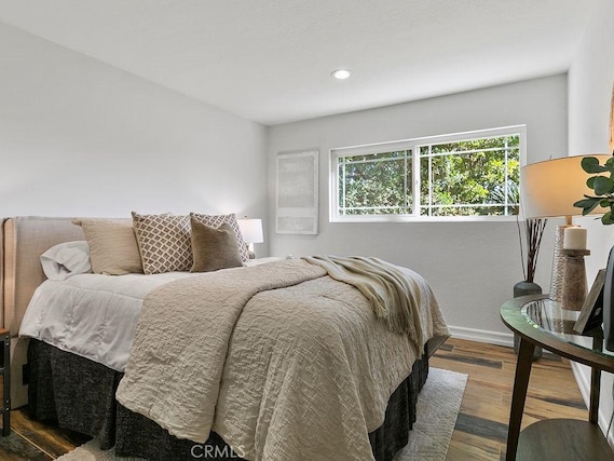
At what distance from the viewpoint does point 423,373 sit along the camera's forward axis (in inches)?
89.6

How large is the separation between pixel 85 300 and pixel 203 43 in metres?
1.83

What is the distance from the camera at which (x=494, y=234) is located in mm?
3172

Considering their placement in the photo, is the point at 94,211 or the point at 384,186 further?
the point at 384,186

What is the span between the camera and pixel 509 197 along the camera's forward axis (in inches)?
126

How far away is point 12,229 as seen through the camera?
7.23 ft

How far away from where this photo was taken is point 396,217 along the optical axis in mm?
3760

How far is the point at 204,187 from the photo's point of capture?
3.70m

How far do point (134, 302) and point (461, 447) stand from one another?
1.73 metres

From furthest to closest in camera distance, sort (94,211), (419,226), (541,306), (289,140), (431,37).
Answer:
(289,140) → (419,226) → (94,211) → (431,37) → (541,306)

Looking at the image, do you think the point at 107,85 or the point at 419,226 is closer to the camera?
the point at 107,85

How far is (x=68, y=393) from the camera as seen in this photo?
1883 millimetres

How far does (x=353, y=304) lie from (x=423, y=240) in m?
2.29

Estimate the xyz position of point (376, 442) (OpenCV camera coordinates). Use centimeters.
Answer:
(28, 85, 140)

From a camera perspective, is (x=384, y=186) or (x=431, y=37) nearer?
(x=431, y=37)

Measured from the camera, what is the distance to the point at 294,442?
1093 mm

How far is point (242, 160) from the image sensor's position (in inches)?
165

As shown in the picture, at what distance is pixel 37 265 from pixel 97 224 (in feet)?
1.40

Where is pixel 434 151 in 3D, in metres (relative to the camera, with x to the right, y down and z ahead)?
(1.31, -0.81, 3.57)

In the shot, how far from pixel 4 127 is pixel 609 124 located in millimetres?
3386

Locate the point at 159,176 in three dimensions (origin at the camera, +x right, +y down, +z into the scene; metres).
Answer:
(-1.34, -0.49, 3.26)

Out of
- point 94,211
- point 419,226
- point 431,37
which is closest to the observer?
point 431,37

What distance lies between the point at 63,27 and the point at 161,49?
0.58 m
